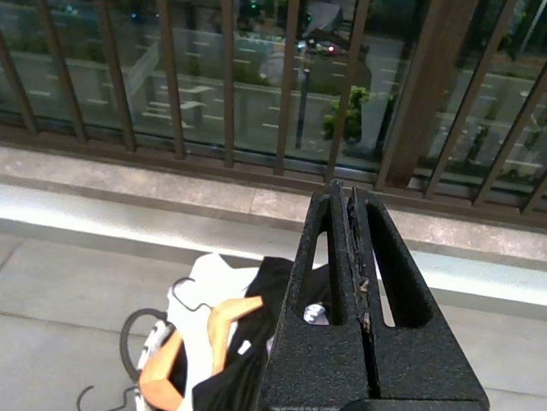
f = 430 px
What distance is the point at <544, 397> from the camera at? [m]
Looks like 1.030 meters.

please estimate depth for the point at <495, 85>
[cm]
The camera is 83.7 centimeters from the point at <495, 85>.

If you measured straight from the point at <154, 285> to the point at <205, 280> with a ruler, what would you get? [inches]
I get 17.4 inches.

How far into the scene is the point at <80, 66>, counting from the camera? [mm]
1000 millimeters, roughly.

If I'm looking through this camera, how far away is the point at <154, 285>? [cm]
About 122.0 centimeters from the camera.

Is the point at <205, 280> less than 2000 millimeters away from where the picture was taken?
Yes

